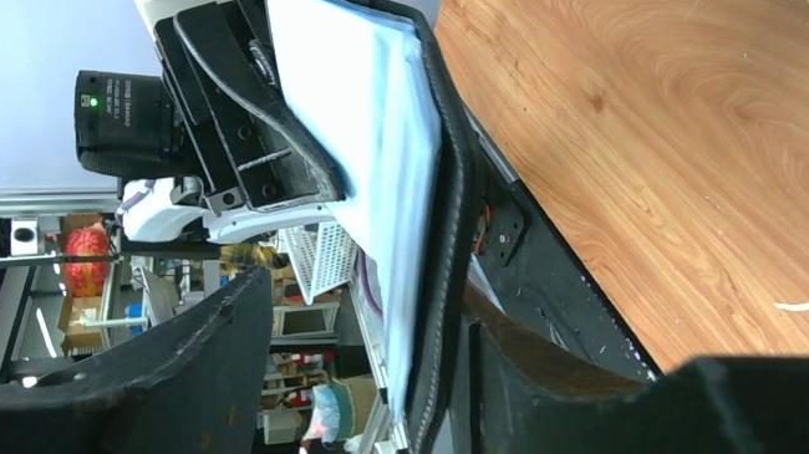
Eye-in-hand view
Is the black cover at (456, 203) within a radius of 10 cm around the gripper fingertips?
Yes.
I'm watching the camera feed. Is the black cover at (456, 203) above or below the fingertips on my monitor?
Above.
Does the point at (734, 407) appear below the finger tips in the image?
Yes.
